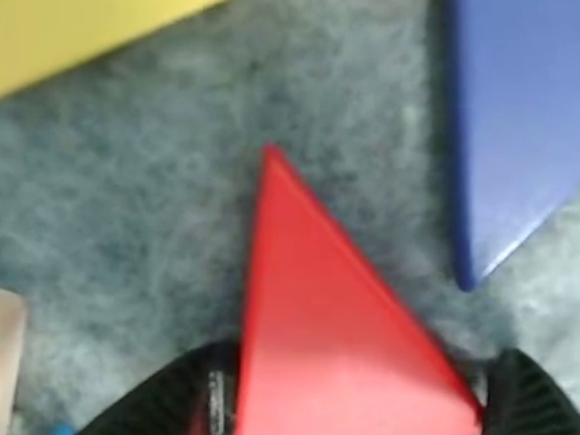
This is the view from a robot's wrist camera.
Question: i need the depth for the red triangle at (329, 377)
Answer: 10.5cm

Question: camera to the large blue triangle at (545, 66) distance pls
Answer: 8.9cm

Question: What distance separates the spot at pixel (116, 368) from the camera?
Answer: 11.7cm

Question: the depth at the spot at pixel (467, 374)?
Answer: 11.7cm

